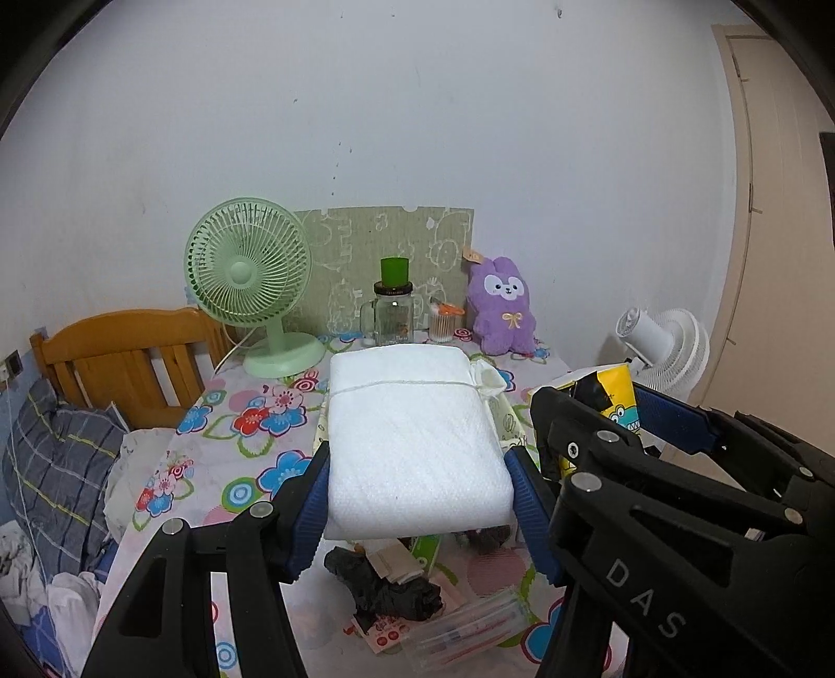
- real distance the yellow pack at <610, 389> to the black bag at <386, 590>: 21.5cm.
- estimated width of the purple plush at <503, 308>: 13.4cm.
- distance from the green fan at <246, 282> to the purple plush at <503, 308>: 47.5cm.
